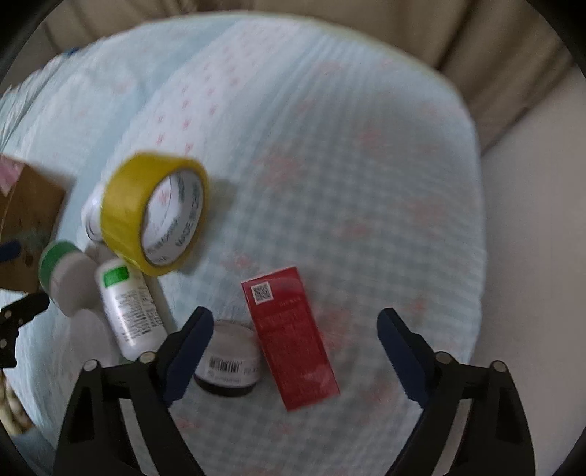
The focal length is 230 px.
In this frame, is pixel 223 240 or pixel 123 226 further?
pixel 223 240

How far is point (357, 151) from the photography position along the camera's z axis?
0.228 m

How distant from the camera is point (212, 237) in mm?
196

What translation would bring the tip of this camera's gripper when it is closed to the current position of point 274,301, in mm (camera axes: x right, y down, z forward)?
(-13, -3, 12)

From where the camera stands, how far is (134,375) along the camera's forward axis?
0.177 ft

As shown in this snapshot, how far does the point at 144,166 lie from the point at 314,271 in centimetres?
15.8

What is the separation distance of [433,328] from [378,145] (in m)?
0.216

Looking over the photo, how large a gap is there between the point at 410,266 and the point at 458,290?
80mm

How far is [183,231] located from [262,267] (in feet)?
0.251

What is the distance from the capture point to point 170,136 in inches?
8.54

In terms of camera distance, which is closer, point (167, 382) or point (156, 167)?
point (167, 382)

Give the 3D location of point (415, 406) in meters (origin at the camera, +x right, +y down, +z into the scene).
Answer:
(0.131, 0.168, 0.169)

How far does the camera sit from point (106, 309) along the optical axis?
0.435ft

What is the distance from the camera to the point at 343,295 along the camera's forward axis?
192mm

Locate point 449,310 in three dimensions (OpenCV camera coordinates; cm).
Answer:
(17.2, 6.7, 19.7)

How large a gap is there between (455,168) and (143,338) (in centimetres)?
41.3

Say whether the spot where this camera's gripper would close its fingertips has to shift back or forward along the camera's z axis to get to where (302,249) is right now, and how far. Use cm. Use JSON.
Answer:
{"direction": "forward", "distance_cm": 7.0}

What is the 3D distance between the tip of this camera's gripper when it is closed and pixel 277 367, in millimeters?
41

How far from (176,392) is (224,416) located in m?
0.141

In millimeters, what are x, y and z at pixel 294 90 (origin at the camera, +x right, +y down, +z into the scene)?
(2, -210, 242)

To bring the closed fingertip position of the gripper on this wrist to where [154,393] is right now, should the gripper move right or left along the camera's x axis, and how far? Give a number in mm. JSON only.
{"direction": "left", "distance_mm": 44}

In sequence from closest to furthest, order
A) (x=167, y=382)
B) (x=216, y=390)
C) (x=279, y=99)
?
(x=167, y=382) → (x=216, y=390) → (x=279, y=99)

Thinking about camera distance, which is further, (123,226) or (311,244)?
(311,244)

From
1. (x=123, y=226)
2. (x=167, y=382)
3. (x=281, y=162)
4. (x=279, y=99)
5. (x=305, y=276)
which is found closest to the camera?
(x=167, y=382)

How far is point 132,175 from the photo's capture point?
4.33 inches

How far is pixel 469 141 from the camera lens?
27.2 centimetres

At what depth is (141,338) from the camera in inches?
5.32
